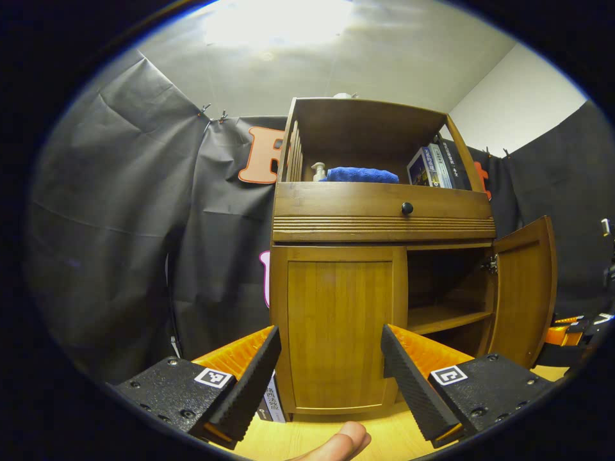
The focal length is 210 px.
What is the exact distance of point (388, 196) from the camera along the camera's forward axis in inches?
16.72

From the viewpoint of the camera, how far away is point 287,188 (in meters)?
0.441

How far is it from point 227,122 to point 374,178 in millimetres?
893

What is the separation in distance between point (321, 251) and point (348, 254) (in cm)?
5.4

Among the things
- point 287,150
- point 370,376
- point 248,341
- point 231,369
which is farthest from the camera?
point 287,150

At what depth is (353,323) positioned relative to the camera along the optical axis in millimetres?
357

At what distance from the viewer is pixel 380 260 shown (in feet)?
1.265

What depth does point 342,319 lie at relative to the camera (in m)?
0.360

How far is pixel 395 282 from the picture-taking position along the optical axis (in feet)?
1.221

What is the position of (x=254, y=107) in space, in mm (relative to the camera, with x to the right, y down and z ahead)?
(-494, -1218, 1446)

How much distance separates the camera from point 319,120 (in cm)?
66.4

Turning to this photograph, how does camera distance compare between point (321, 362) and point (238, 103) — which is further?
point (238, 103)

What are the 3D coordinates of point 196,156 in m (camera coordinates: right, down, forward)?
(-0.496, -0.368, 0.757)

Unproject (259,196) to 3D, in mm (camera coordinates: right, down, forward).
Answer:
(-204, -159, 832)

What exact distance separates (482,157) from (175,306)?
1.884 meters

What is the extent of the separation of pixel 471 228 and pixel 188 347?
3.215ft

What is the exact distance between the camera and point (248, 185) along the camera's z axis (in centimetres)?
84.1

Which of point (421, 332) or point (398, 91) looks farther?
point (398, 91)

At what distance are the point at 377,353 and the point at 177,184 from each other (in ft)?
2.786

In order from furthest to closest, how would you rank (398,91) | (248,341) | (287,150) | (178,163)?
(398,91) → (178,163) → (287,150) → (248,341)

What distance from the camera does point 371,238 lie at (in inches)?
15.63

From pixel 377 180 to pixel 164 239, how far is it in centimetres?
67.5

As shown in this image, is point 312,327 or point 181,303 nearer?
point 312,327
